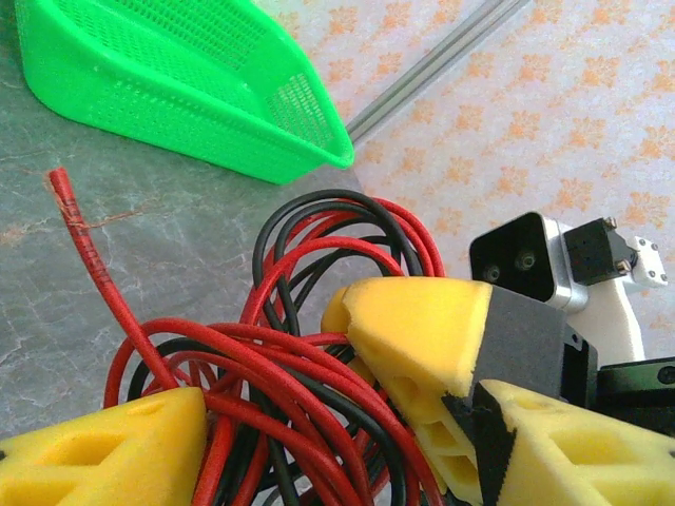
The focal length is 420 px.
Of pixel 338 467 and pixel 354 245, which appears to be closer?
pixel 338 467

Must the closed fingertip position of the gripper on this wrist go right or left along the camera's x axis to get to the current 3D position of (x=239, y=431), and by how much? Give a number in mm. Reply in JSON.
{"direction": "left", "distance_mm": 23}

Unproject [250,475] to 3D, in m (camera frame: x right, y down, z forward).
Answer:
(-0.019, 0.052, 0.097)

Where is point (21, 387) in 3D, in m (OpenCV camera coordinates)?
(-0.171, 0.074, 0.227)

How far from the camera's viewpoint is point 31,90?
33.1 cm

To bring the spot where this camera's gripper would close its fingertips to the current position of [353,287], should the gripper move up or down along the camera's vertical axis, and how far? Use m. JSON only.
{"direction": "up", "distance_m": 0.025}

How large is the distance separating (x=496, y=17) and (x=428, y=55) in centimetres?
12.2

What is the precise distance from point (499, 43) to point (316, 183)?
41.1 centimetres

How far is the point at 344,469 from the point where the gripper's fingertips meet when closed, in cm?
1.6

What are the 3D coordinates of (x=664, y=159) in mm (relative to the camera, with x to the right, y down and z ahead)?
(459, -130, 567)

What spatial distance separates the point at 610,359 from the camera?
0.149m

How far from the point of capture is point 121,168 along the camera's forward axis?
1.193ft

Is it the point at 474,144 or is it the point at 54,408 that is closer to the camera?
the point at 54,408

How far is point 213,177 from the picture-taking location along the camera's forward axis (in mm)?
455

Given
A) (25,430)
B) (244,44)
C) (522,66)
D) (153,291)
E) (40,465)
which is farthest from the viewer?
(522,66)

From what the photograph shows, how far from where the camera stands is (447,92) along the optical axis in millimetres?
763

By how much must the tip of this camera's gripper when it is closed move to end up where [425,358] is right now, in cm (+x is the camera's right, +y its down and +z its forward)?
(2.1, -1.0, 0.5)

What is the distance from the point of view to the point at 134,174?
1.214 ft

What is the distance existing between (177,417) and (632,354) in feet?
0.492

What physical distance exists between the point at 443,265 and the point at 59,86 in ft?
1.991

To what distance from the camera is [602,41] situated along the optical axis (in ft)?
2.039

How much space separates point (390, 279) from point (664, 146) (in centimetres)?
65.2

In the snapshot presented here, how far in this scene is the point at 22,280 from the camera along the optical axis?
0.837ft

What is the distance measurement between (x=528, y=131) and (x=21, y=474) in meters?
0.752

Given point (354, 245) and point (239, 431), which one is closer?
point (239, 431)

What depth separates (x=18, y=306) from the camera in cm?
24.7

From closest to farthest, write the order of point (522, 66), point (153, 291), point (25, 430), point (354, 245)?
point (354, 245)
point (25, 430)
point (153, 291)
point (522, 66)
